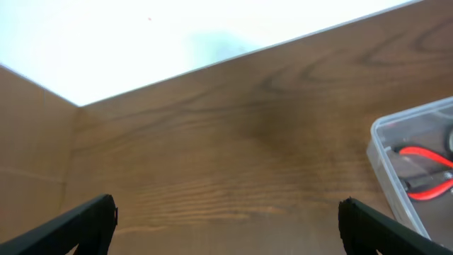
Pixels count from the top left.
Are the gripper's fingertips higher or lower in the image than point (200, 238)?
higher
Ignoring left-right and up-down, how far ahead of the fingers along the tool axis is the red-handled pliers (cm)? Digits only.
20.2
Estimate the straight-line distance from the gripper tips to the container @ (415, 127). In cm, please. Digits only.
39.3
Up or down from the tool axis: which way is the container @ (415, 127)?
down
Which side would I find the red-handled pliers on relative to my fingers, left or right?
right
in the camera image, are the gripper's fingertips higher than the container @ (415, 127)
no
